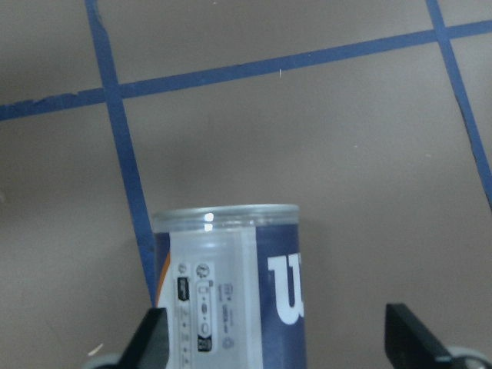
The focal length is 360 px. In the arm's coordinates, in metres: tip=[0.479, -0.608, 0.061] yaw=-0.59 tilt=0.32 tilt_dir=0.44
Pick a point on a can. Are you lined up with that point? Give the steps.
Can: at (227, 260)
Where the gripper would land: (274, 314)
Error right in the image ≈ -0.023 m
Error up in the image ≈ 0.025 m
Image right, in the arm's axes = (cos(yaw), sin(yaw)) = (cos(-0.59), sin(-0.59)) = (0.831, -0.556)
Image up, in the arm's axes = (-sin(yaw), cos(yaw)) = (0.556, 0.831)
Move = error right × image right + error up × image up = -0.023 × (0.831, -0.556) + 0.025 × (0.556, 0.831) = (-0.005, 0.034) m
New position = tip + move = (0.479, -0.608) + (-0.005, 0.034) = (0.474, -0.574) m
Length of the move = √((-0.005)² + 0.034²) = 0.034 m
Lined up (within 0.02 m)? 0.034 ≥ 0.02, so no
